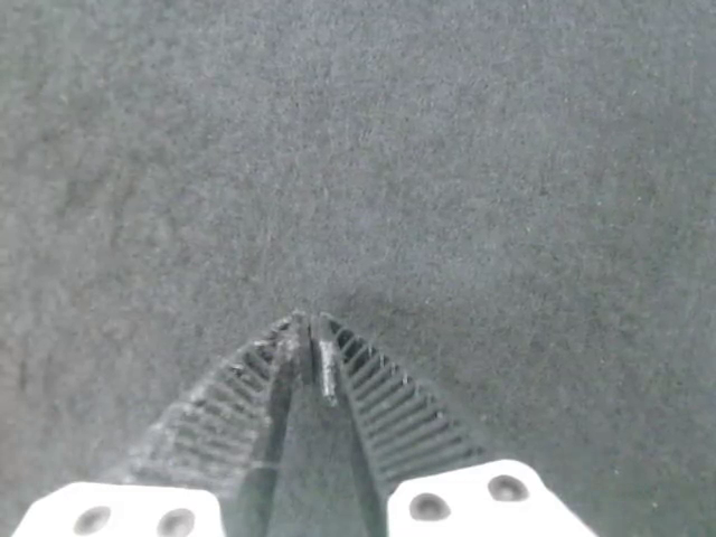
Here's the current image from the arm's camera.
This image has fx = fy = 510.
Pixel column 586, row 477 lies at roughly 0.14 meters from the camera.
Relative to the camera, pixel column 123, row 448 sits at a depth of 0.13 meters.
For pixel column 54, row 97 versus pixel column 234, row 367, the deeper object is pixel column 54, row 97.
